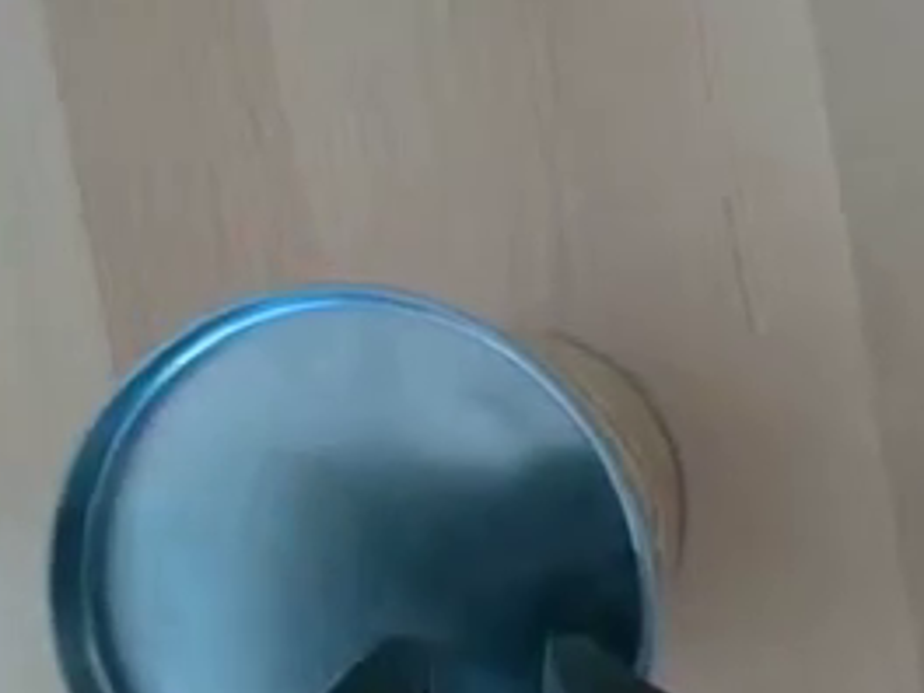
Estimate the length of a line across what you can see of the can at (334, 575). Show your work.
True size: about 6.7 cm
Edges: (59, 504), (652, 658)
Size in pixels = sqrt((652 - 59)^2 + (658 - 504)^2) = 613 px
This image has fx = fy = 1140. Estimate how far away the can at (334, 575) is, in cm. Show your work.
Distance = focal length * true size / size in pixels = 1140 * 6.7 / 613 = 12.5 cm
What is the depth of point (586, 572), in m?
0.116
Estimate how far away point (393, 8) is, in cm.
20.8
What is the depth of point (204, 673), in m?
0.128
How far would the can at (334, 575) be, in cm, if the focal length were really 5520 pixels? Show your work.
Distance = focal length * true size / size in pixels = 5520 * 6.7 / 613 = 60.3 cm
